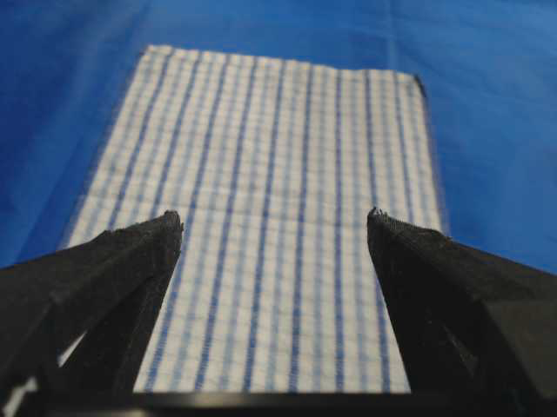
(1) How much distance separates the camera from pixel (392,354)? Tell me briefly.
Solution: 341 millimetres from the camera.
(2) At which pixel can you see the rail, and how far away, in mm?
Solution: This image doesn't seem to have a rail in it.
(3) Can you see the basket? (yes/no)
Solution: No.
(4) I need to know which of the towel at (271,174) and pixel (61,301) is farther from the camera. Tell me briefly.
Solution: The towel at (271,174), by depth.
